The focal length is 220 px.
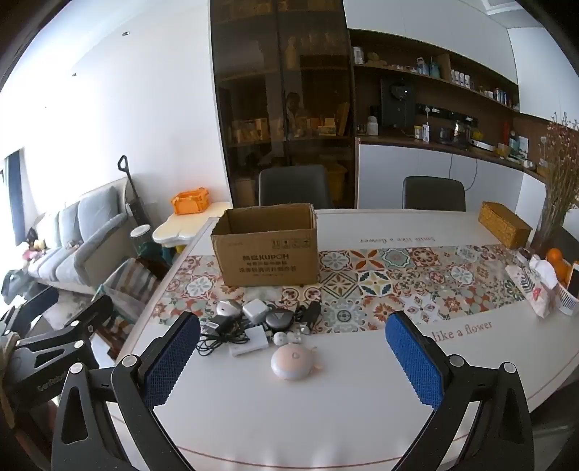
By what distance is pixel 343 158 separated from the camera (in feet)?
4.677

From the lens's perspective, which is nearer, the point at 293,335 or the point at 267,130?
the point at 293,335

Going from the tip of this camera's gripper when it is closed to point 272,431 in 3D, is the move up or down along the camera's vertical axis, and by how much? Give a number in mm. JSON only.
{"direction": "down", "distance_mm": 243}

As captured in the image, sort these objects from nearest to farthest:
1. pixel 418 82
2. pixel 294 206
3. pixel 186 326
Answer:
pixel 186 326 → pixel 294 206 → pixel 418 82

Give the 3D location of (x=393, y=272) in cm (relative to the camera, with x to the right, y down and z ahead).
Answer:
(26.7, 6.1, 54.7)

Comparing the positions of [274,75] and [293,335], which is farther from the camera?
[274,75]

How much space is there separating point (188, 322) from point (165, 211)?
87.40 inches

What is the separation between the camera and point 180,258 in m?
0.682

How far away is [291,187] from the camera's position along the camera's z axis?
1.165m

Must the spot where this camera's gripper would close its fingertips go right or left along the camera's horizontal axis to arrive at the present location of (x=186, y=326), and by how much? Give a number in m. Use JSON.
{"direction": "left", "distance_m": 0.051}

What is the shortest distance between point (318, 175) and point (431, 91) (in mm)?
1264

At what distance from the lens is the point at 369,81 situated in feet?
4.008

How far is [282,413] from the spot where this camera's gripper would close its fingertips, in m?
0.274

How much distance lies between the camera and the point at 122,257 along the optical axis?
67.26 inches

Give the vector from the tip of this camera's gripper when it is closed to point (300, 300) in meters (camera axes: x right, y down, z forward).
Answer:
(0.015, 0.079, 0.371)

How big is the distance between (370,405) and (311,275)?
317 millimetres

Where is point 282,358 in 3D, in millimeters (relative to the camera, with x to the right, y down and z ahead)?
(-17, 181, 342)

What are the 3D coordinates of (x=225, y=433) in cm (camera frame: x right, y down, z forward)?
(-10.7, 29.0, 25.2)

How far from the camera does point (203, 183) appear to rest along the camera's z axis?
1.778 meters

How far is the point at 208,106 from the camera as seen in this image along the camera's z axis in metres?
1.431

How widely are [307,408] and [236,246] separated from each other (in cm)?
35.8

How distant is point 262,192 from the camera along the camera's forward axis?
3.819 ft

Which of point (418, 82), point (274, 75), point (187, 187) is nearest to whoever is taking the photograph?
point (274, 75)

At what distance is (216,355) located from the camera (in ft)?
1.260

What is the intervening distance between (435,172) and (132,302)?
5.425 ft

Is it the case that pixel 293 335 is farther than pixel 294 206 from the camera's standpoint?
No

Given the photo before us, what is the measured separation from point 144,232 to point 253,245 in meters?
1.428
